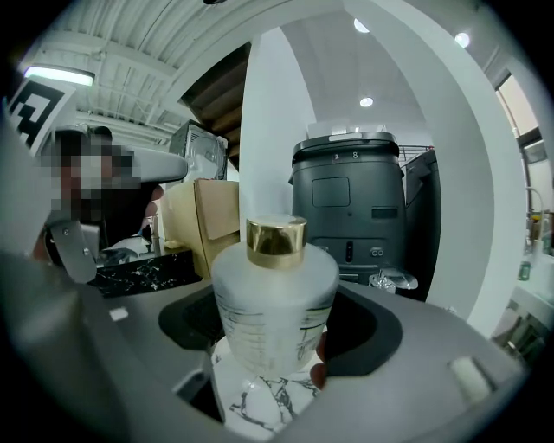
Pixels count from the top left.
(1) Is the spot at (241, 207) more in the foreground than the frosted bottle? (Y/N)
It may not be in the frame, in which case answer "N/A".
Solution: N.
